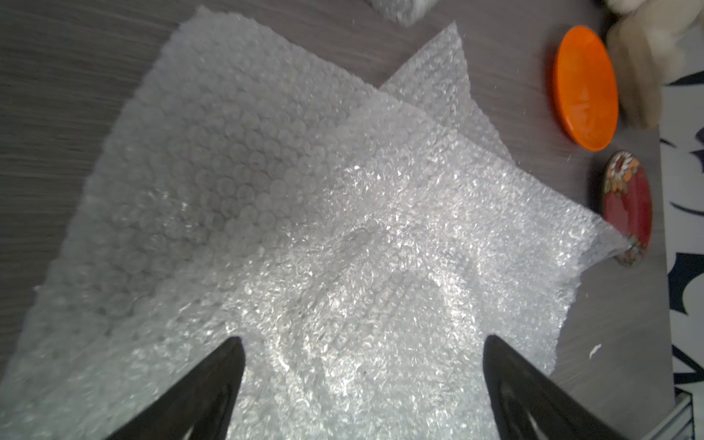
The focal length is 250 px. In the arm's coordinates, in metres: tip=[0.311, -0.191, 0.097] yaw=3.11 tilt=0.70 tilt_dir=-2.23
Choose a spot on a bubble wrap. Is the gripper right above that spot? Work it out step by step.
Bubble wrap: at (297, 213)
Where the gripper would land: (303, 304)
Offset right in the image ≈ -0.006 m
Offset up in the image ≈ 0.057 m
Image right, in the arm's axes = (cos(yaw), sin(yaw)) = (cos(3.11), sin(3.11)) = (-1.000, 0.032)
Image up, in the arm's axes = (-sin(yaw), cos(yaw)) = (-0.032, -1.000)
Move = offset right × image right + offset up × image up = -0.006 × (-1.000, 0.032) + 0.057 × (-0.032, -1.000) = (0.004, -0.057) m
Target = tip + move = (0.311, -0.191) + (0.004, -0.057) = (0.315, -0.248) m
Length of the move = √(0.004² + (-0.057)²) = 0.057 m
Lined up (within 0.02 m)? 0.057 ≥ 0.02, so no
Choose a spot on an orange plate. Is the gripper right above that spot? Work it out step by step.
Orange plate: at (585, 80)
Where the gripper would land: (303, 304)
Offset right in the image ≈ 0.374 m
Offset up in the image ≈ 0.235 m
Image right, in the arm's axes = (cos(yaw), sin(yaw)) = (cos(3.11), sin(3.11)) = (-1.000, 0.032)
Image up, in the arm's axes = (-sin(yaw), cos(yaw)) = (-0.032, -1.000)
Move = offset right × image right + offset up × image up = 0.374 × (-1.000, 0.032) + 0.235 × (-0.032, -1.000) = (-0.382, -0.223) m
Target = tip + move = (0.311, -0.191) + (-0.382, -0.223) = (-0.071, -0.414) m
Length of the move = √((-0.382)² + (-0.223)²) = 0.442 m
Lined up (within 0.02 m)? 0.442 ≥ 0.02, so no
